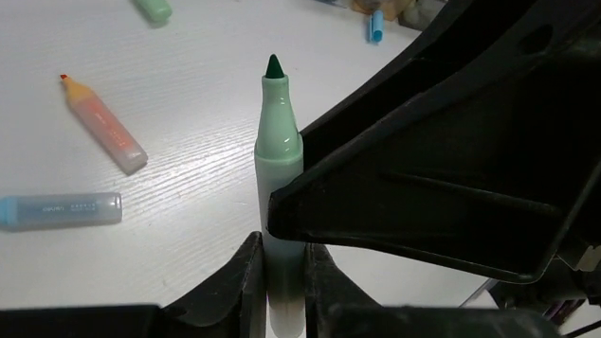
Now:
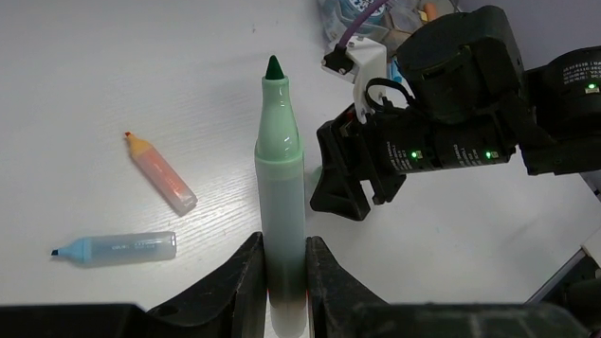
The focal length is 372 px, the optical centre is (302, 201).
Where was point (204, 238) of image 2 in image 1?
[155, 200]
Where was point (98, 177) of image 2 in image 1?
[26, 126]
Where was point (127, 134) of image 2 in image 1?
[63, 77]
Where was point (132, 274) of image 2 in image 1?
[68, 239]
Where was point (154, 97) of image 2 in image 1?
[98, 34]
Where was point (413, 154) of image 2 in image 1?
moved
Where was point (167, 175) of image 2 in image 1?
[111, 127]
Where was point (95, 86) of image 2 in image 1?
[21, 15]
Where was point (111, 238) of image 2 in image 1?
[41, 198]
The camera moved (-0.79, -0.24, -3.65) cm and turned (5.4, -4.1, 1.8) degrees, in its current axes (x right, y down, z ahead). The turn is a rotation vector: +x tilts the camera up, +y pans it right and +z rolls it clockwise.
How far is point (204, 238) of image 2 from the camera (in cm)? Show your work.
In image 1: (155, 200)
Lens distortion: small
With the camera's turn undone = (155, 200) rotated by (-5.4, 4.1, -1.8) degrees = (185, 239)
Shift in x = 185 - 204 = -19 px
Pixels from centre = 185 - 302 = -117 px
Depth = (focal length * move right - pixels from centre * move ahead) / shift = (372 * (-0.79) - (-117) * (-3.65)) / (-19) = (-293.88 - 427.05) / (-19) = -720.93 / (-19) = 37.9 cm
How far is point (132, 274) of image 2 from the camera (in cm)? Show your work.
In image 1: (68, 239)
Lens distortion: small
With the camera's turn undone = (68, 239) rotated by (-5.4, 4.1, -1.8) degrees = (102, 279)
Shift in x = 102 - 132 = -30 px
Pixels from centre = 102 - 302 = -200 px
Depth = (focal length * move right - pixels from centre * move ahead) / shift = (372 * (-0.79) - (-200) * (-3.65)) / (-30) = (-293.88 - 730) / (-30) = -1023.88 / (-30) = 34.1 cm
